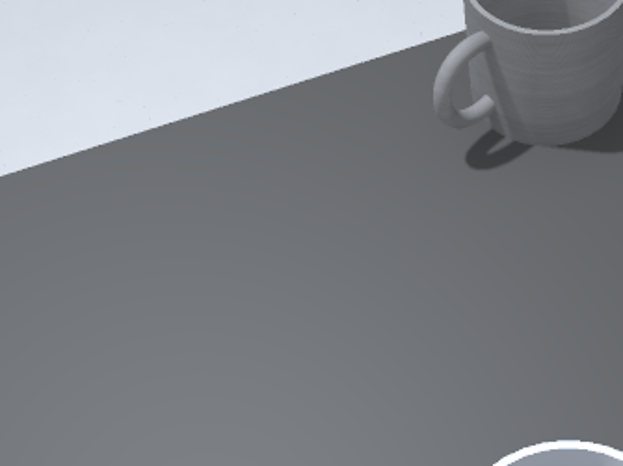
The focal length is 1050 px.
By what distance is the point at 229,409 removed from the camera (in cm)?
53.2

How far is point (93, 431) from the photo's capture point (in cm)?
53.9

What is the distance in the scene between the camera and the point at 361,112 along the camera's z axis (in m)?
0.622

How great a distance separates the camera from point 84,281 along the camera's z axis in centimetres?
59.1
